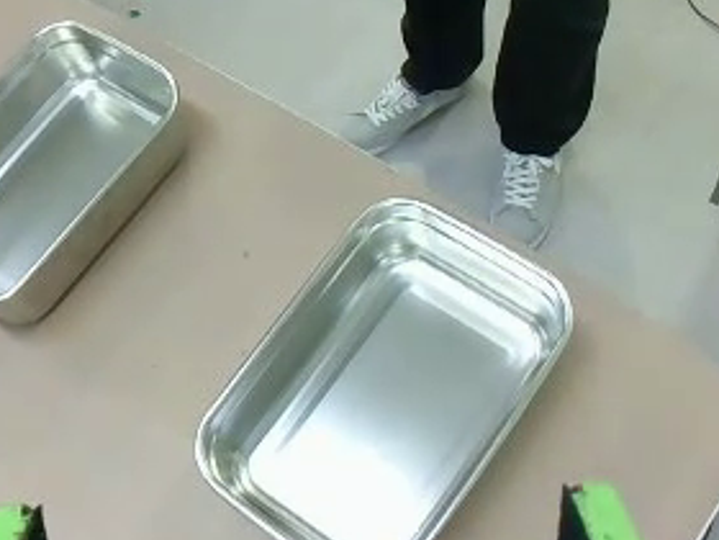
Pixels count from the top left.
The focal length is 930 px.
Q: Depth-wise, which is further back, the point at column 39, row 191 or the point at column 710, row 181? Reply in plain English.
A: The point at column 710, row 181 sits farther back.
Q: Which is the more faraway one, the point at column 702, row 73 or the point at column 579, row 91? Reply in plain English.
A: Probably the point at column 702, row 73.
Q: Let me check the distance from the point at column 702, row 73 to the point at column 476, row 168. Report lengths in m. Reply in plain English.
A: It comes to 0.48 m.
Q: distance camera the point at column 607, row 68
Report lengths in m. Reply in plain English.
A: The camera is 1.66 m from the point at column 607, row 68.
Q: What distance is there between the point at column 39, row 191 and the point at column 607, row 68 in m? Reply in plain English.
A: Around 1.31 m.
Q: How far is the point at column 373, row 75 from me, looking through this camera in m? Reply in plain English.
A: I'd say 1.71 m.
